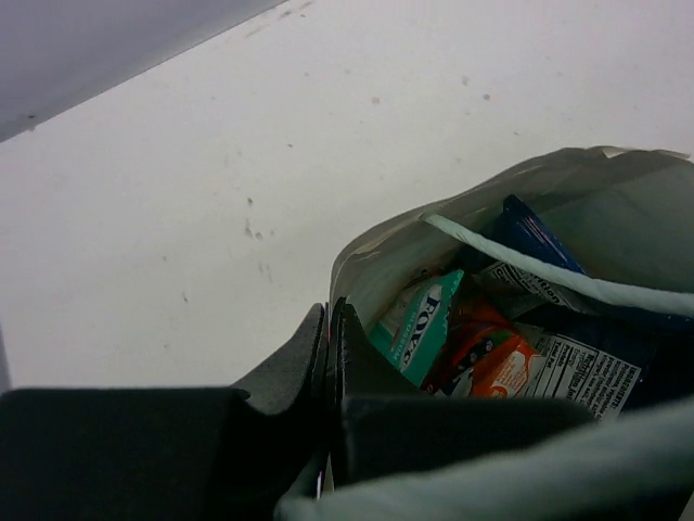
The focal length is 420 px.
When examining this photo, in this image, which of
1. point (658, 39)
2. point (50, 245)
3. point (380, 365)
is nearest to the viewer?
point (380, 365)

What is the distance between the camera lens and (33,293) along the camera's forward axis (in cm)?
45.7

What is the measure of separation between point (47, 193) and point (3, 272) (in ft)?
0.328

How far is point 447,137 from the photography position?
408mm

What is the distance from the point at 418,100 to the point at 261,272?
231mm

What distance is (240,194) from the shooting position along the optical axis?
0.435 m

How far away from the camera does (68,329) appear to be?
44.2 centimetres

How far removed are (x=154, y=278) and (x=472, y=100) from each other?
367 mm

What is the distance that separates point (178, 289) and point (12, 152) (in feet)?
0.929

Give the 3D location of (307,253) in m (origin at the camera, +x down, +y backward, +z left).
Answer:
(-0.010, -0.412, 0.045)

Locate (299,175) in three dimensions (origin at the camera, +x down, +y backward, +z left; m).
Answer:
(-0.090, -0.428, 0.055)

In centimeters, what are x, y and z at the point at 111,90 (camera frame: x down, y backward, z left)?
(-20.1, -48.7, 28.3)

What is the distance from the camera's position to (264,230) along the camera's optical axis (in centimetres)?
42.4

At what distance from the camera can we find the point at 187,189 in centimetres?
44.7

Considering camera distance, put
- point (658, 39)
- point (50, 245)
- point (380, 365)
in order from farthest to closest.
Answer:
point (50, 245) → point (658, 39) → point (380, 365)

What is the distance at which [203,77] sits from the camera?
468 mm

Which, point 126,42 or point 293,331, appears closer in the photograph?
point 293,331

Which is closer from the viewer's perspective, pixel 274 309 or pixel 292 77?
pixel 274 309

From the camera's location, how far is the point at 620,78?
0.390 metres

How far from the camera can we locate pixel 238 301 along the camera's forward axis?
1.363ft

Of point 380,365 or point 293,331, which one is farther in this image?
point 293,331

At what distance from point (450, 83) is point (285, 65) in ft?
0.579
